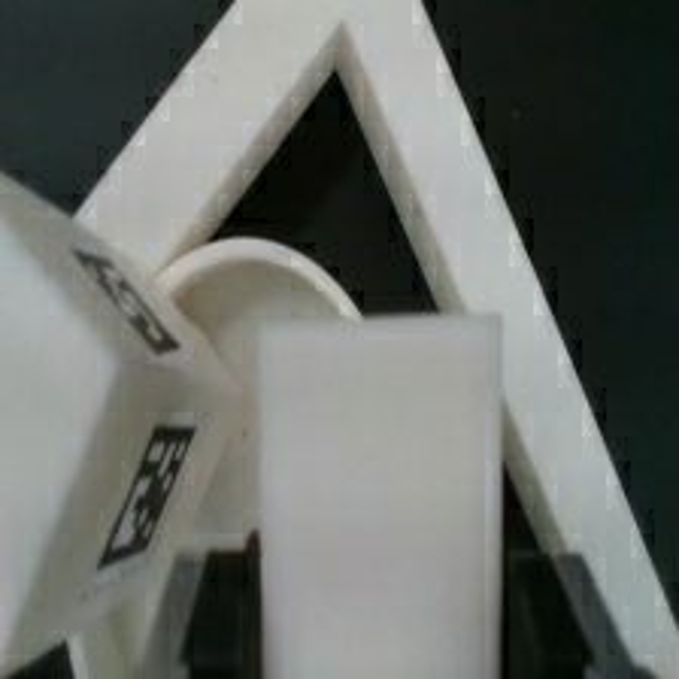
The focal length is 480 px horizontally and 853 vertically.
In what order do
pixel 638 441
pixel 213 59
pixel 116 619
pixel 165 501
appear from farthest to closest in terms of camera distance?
pixel 638 441 → pixel 116 619 → pixel 213 59 → pixel 165 501

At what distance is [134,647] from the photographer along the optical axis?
0.157 metres

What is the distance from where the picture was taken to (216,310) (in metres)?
0.157

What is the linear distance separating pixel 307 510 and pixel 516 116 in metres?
0.132

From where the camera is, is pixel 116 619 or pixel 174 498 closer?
pixel 174 498

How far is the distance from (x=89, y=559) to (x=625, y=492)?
0.580 ft

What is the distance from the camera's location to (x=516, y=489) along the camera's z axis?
0.546ft

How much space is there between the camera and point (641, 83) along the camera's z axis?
0.581 ft

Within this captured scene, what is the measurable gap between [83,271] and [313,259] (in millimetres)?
88

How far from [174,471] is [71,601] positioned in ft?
0.093

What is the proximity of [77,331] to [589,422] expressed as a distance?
138 mm

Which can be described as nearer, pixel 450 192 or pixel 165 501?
pixel 165 501

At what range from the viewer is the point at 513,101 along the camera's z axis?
173mm

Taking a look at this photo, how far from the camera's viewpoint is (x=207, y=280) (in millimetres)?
147

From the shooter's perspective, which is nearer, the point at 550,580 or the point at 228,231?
the point at 550,580

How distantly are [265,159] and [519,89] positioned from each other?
0.092 metres

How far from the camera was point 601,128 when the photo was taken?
0.577 feet

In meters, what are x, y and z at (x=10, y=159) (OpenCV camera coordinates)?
(-0.110, -0.032, 0.158)

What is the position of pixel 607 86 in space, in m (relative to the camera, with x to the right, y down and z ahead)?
(0.096, -0.051, 0.176)

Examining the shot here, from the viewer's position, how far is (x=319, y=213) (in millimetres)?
167

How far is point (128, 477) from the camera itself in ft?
0.304

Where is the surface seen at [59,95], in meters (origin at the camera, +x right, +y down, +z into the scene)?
(-0.094, -0.044, 0.159)

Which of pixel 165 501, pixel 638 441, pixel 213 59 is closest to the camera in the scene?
pixel 165 501
